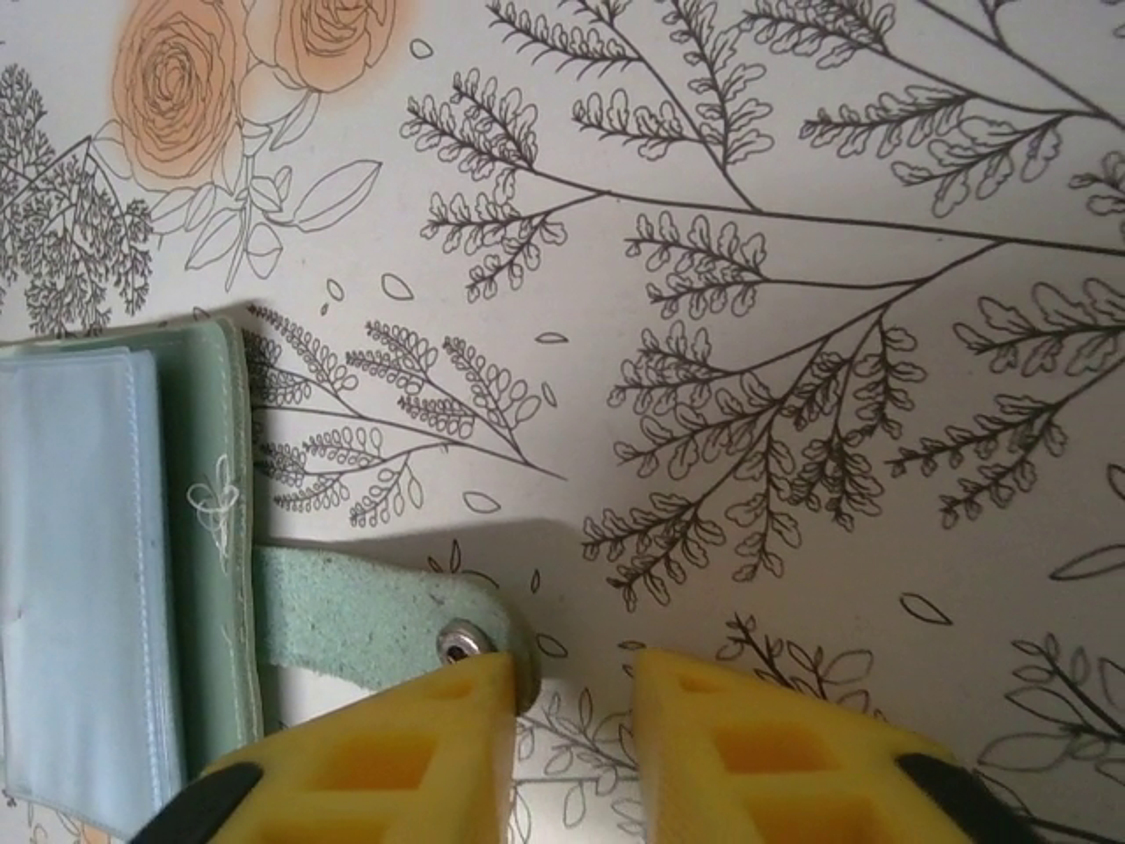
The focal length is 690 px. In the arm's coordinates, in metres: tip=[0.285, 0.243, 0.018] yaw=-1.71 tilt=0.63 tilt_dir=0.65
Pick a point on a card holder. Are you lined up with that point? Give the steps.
Card holder: pixel (88, 669)
Where the gripper would land, going straight down: (592, 670)
Offset right in the image ~ -0.110 m
Offset up in the image ~ -0.013 m
Image right, in the arm's axes = (cos(yaw), sin(yaw)) = (cos(-1.71), sin(-1.71)) = (-0.139, -0.990)
Image up, in the arm's axes = (-sin(yaw), cos(yaw)) = (0.990, -0.139)
Move = offset right * image right + offset up * image up = -0.110 * (-0.139, -0.990) + (-0.013) * (0.990, -0.139) = (0.002, 0.111) m
New position = tip + move = (0.285, 0.243) + (0.002, 0.111) = (0.287, 0.354) m
Length of the move = sqrt(0.002**2 + 0.111**2) = 0.111 m
Lined up (within 0.02 m)? 0.111 >= 0.02, so no
